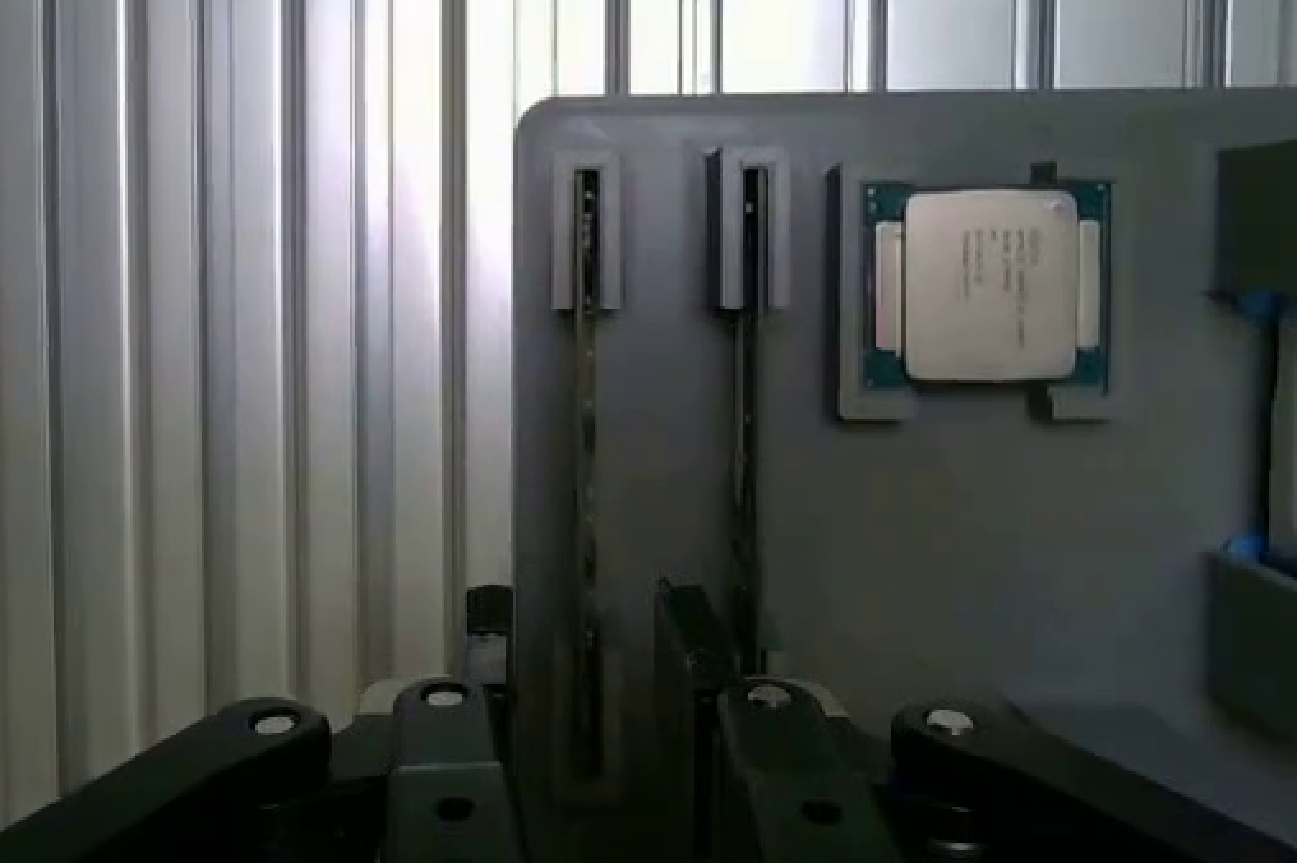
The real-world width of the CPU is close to 5.1cm.
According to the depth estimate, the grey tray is 23.6cm from the camera.
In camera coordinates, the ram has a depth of 23.3cm.
